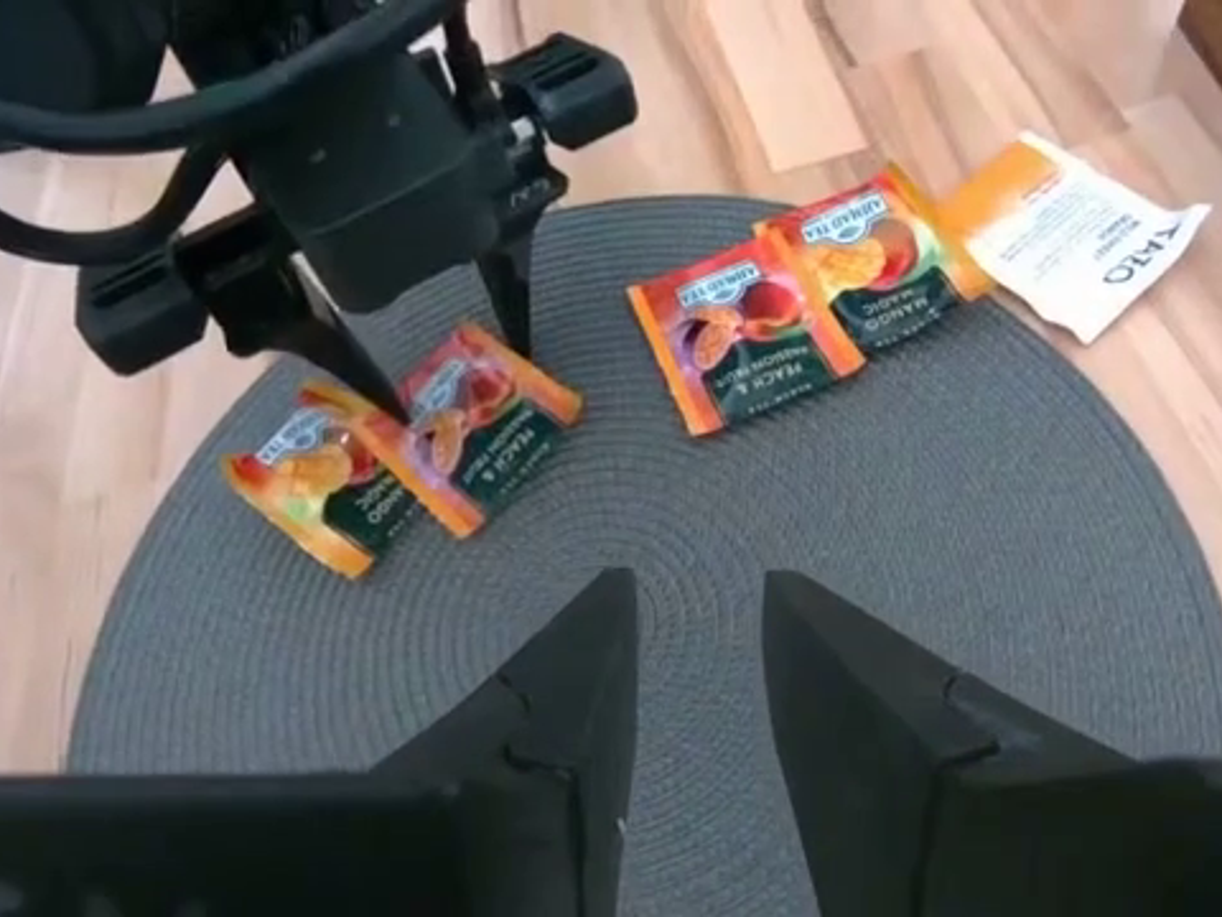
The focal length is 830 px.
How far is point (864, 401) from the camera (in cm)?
28.8
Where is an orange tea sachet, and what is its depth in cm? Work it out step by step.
Pixel: (744, 332)
Edge pixels: (661, 364), (821, 300)
Size in pixels = sqrt((821 - 661)**2 + (364 - 300)**2) = 172 px
Real size ~ 6.4 cm
Depth = focal length * real size / size in pixels = 830 * 6.4 / 172 = 30.9 cm
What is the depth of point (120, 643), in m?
0.300
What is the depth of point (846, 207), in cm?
32.0
